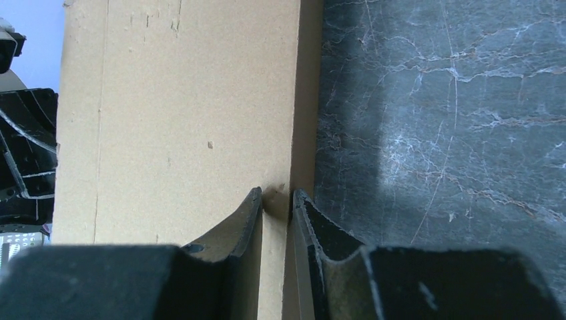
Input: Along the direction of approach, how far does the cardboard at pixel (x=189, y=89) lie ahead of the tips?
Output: The cardboard at pixel (x=189, y=89): 6.3cm.
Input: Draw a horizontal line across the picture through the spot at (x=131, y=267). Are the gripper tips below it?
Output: No.
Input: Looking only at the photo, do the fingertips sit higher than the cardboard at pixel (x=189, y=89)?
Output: No.
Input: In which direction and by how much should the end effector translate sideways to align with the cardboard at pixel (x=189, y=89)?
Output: About 5.4cm left, I think.
